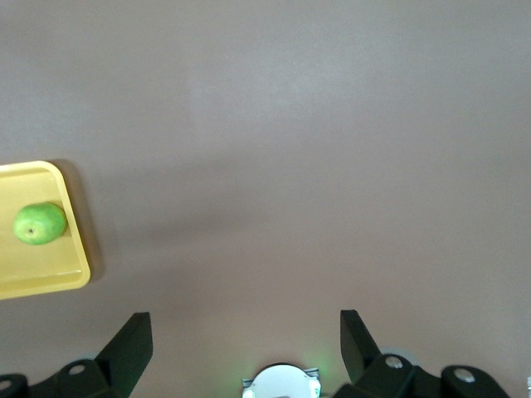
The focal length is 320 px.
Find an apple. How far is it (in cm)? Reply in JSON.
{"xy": [39, 223], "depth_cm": 57.3}
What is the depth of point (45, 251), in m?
0.657
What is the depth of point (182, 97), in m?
0.600
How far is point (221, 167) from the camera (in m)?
0.638
